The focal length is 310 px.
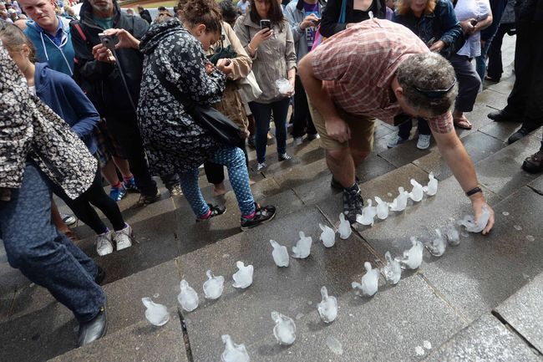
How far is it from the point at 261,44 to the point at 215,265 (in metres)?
2.62

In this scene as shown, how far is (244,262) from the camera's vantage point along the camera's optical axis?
238 centimetres

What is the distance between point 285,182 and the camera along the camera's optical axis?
13.5 feet

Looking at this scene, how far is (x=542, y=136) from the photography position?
3.27 m

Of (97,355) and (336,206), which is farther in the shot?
(336,206)

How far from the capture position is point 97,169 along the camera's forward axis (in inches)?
102

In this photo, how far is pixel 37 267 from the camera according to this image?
5.82 ft

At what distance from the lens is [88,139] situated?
114 inches

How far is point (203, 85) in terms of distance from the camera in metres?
2.29

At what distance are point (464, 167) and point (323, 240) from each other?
44.1 inches

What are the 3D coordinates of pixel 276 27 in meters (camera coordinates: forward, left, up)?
(3.69, -0.05, 1.82)

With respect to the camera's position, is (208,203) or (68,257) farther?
(208,203)

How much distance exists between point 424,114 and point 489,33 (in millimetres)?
4623

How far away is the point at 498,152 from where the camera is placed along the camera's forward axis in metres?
3.23

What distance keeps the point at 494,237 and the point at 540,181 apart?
756 mm

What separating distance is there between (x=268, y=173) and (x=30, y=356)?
10.5 feet

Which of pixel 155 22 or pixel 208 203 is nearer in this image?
pixel 155 22

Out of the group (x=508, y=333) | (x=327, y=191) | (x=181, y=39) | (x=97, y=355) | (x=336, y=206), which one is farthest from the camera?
(x=327, y=191)

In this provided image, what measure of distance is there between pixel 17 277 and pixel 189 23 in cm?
281

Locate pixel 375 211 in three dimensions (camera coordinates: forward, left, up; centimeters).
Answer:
(256, -86, -25)

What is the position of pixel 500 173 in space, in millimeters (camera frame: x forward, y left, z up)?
(2969, -2187, 72)

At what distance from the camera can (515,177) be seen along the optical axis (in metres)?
2.92

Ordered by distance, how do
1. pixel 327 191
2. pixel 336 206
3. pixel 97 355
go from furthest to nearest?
pixel 327 191
pixel 336 206
pixel 97 355
